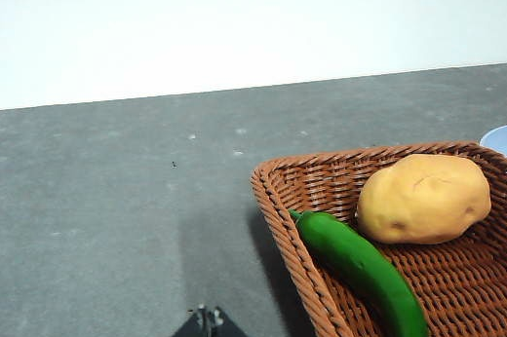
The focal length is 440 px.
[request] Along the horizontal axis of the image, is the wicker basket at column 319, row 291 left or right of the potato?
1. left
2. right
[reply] 1.
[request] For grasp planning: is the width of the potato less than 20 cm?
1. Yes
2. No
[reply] 1.
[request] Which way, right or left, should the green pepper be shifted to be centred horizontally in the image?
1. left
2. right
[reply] 1.
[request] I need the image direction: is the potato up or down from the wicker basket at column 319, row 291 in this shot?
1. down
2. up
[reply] 2.
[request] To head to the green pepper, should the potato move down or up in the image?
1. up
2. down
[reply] 2.
